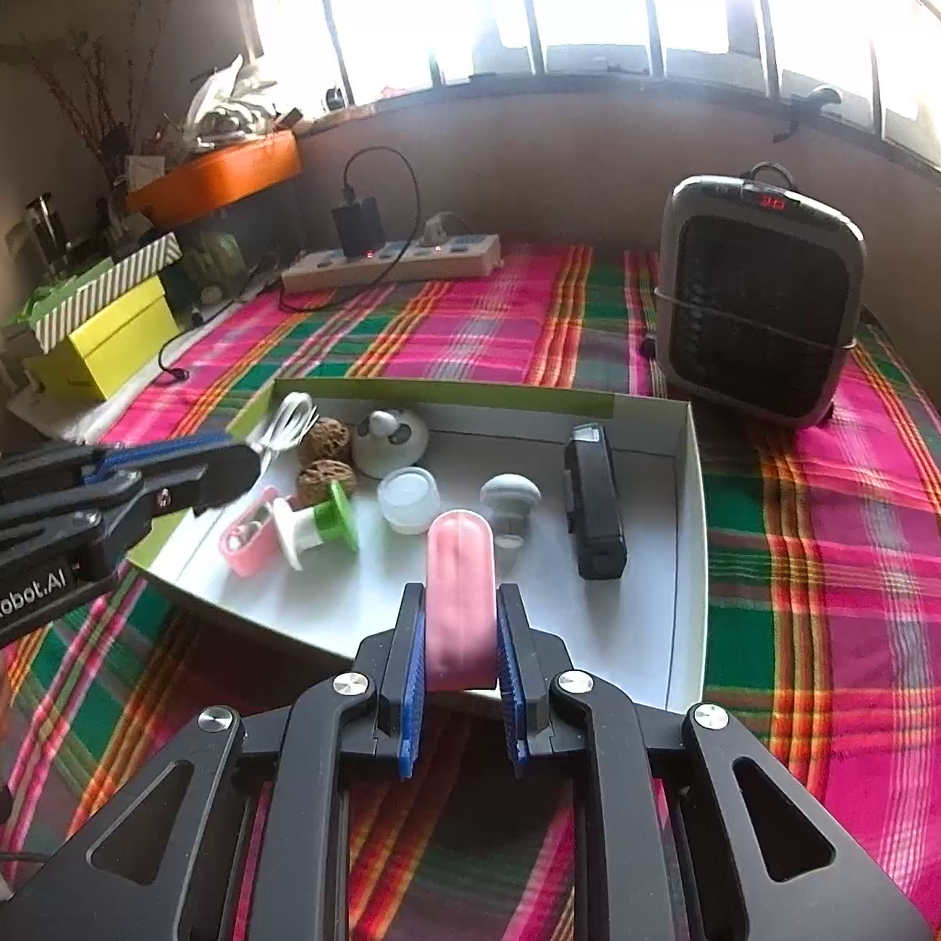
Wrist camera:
What distance is the pink clip @ (246,536) from the camera at? In cm, please.
20.0

How far are the grey heater @ (756,305) and the rounded pink case @ (460,580) from each other? In cm, please.
19.8

1 centimeter of clearance, enough for the small white jar @ (410,496)?
No.

Compute the depth of the power strip @ (394,261) in camera coordinates. In cm, please.
42.0

Which is farther out, the rounded pink case @ (460,580) or the grey knob @ (508,500)?
grey knob

